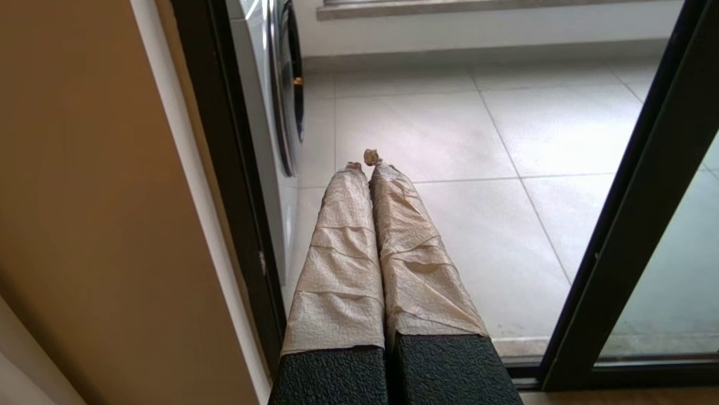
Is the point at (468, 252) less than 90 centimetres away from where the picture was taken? No
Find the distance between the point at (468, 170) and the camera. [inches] 63.3 inches
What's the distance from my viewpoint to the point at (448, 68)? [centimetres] 208.6 centimetres
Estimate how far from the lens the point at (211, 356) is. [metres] 0.721 metres
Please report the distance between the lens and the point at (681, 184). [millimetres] 667 millimetres
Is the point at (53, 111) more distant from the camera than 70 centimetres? No
